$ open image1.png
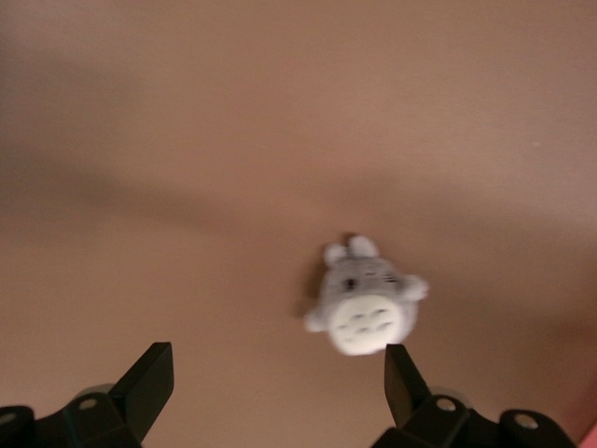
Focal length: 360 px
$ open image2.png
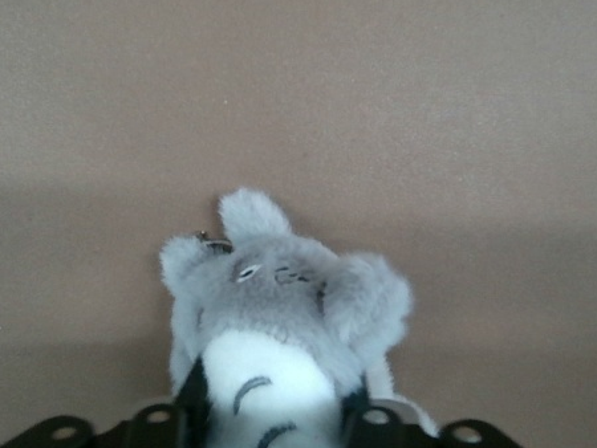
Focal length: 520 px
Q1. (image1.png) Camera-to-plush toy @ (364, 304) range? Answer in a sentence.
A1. The plush toy @ (364, 304) lies at roughly 31.3 centimetres from the camera.

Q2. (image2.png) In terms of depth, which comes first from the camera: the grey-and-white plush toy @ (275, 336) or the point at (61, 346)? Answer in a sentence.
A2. Comparing the grey-and-white plush toy @ (275, 336) with the point at (61, 346), the nearer to the camera is the grey-and-white plush toy @ (275, 336).

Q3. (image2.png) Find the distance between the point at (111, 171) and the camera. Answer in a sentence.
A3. The image puts the point at (111, 171) at a depth of 17.9 centimetres.

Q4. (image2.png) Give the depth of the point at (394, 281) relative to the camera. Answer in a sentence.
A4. Relative to the camera, the point at (394, 281) sits at a depth of 15.5 centimetres.

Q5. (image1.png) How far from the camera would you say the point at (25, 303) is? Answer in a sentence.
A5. From the lens, the point at (25, 303) is about 33.7 centimetres away.

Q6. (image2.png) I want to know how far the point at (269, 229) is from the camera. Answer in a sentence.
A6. The point at (269, 229) has a depth from the camera of 18.0 centimetres.

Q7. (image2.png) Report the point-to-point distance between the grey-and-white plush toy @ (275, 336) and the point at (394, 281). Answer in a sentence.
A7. The 3D distance between the grey-and-white plush toy @ (275, 336) and the point at (394, 281) comes to 4.3 centimetres.

